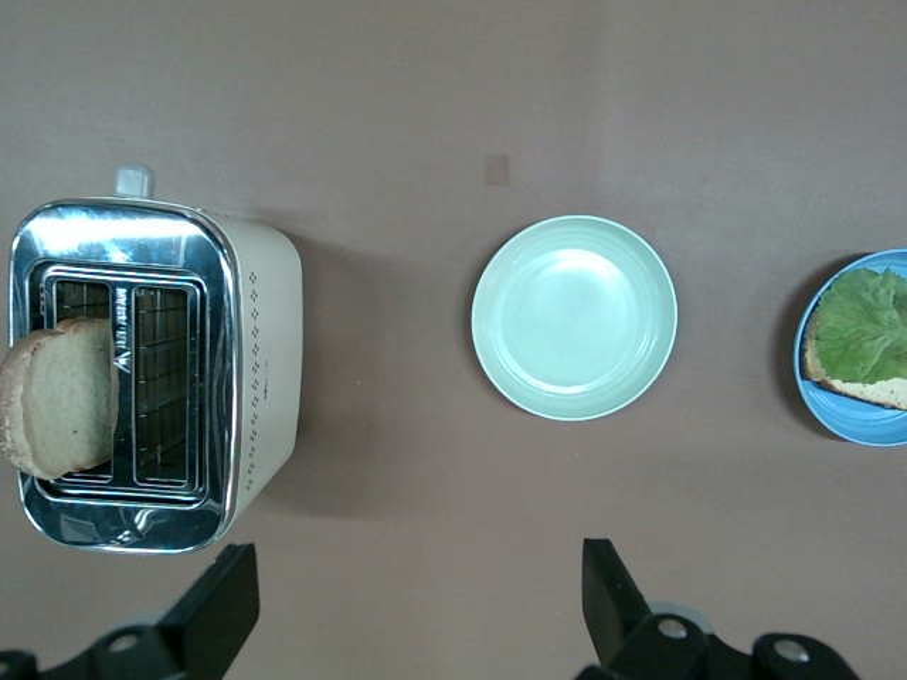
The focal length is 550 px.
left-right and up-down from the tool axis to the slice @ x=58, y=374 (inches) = left: 10, then up: 1
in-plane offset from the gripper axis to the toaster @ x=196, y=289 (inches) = left: 6, then up: 3
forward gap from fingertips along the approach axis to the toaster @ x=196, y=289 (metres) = 0.21
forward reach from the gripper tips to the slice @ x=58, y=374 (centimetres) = 19
